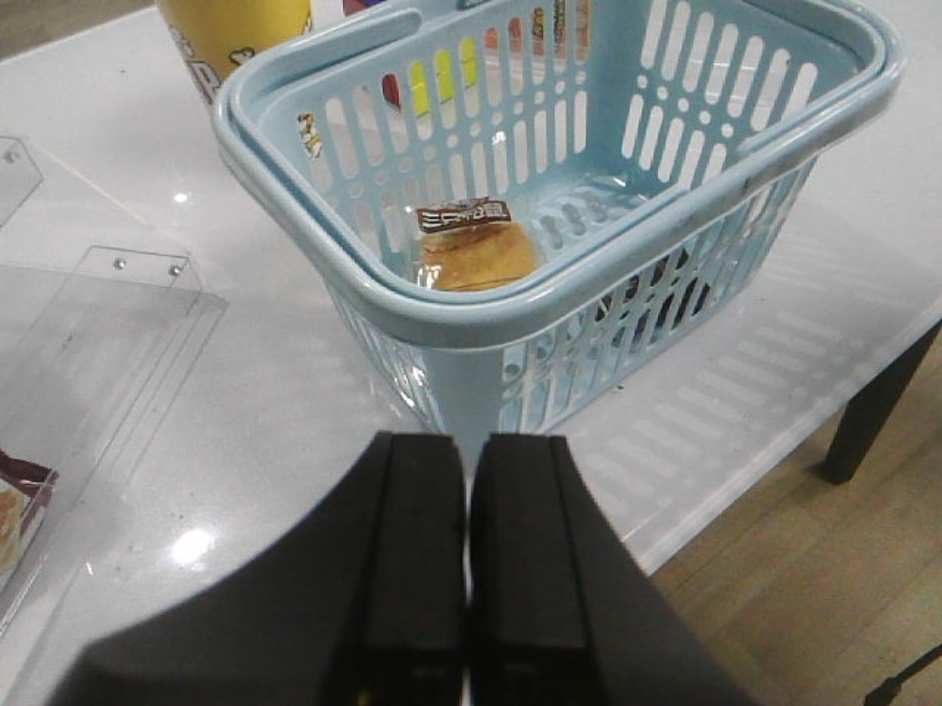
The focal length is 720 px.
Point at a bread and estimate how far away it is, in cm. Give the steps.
Pixel: (489, 256)
Endpoints: (422, 269), (532, 247)
Apparent span = sqrt((532 - 422)^2 + (269 - 247)^2) = 112 px
True span ≈ 7.5 cm
Distance = focal length * true span / apparent span = 720 * 7.5 / 112 = 48.2 cm
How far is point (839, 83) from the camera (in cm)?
38.6
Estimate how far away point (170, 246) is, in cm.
57.2
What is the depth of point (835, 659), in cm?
113.5
